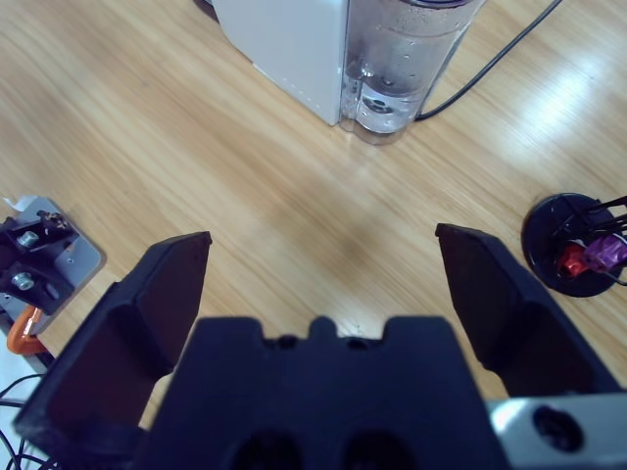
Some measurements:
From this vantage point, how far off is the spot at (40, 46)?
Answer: Depth: 0.353 metres.
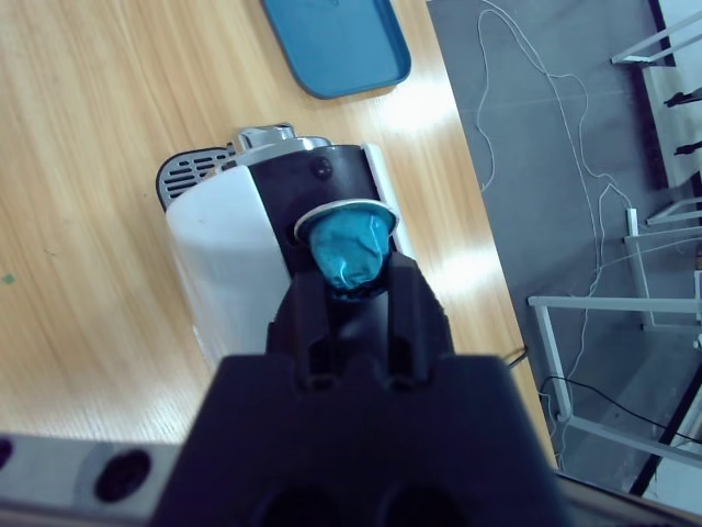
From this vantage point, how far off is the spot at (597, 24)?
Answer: Depth: 2.320 metres.
